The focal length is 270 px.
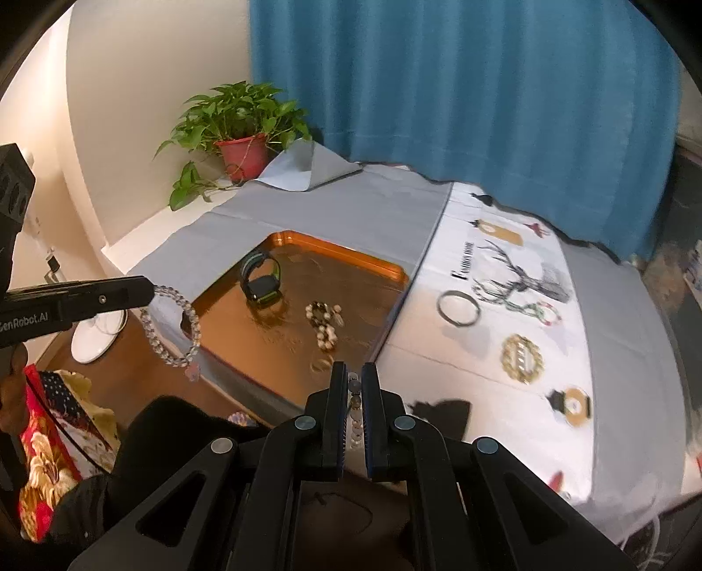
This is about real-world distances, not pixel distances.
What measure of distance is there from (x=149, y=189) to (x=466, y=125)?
87.0 centimetres

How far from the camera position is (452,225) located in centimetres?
53.3

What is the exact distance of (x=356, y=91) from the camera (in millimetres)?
591

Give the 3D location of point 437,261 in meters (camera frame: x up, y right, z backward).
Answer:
(0.061, 0.145, -0.440)

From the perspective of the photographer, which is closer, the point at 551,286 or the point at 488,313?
the point at 488,313

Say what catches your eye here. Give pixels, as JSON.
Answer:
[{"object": "clear bead bracelet", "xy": [173, 325]}]

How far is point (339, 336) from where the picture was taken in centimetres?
32.7

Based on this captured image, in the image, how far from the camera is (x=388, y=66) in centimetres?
51.1

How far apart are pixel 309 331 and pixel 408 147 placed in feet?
2.069

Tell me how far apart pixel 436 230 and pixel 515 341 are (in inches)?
11.05

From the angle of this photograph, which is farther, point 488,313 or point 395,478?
point 488,313

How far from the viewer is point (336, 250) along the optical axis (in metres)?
0.438

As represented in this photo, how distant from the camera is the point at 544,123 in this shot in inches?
15.90

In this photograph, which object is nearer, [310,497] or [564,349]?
[564,349]

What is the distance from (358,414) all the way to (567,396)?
0.316 meters

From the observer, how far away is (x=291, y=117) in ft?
1.909

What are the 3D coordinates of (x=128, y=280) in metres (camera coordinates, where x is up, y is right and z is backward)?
(0.011, -0.141, -0.127)

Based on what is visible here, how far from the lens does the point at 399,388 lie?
27.7 centimetres
